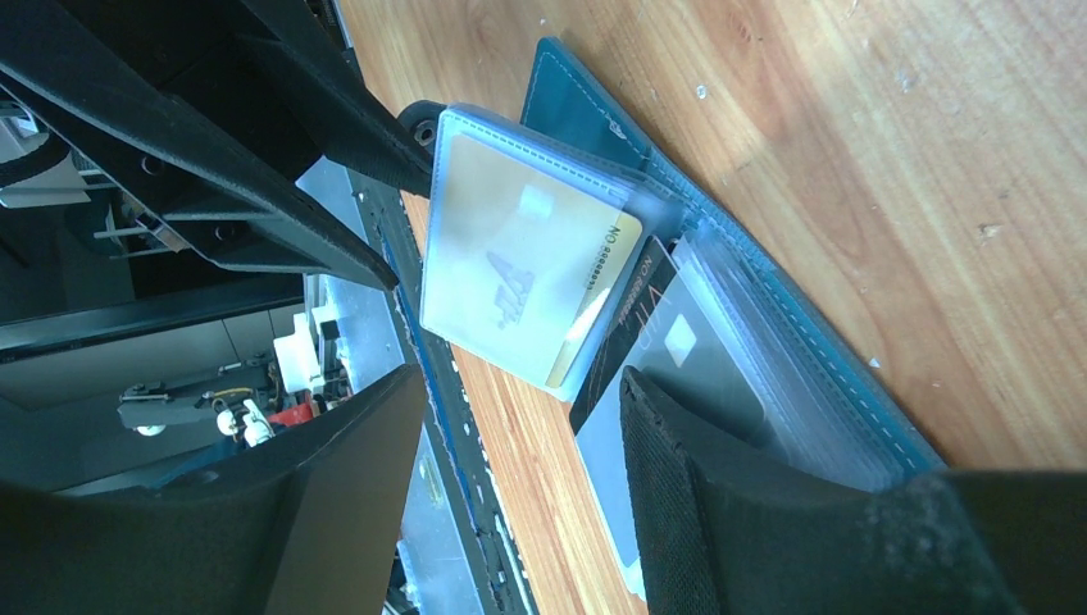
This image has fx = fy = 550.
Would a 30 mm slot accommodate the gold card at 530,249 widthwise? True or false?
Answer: False
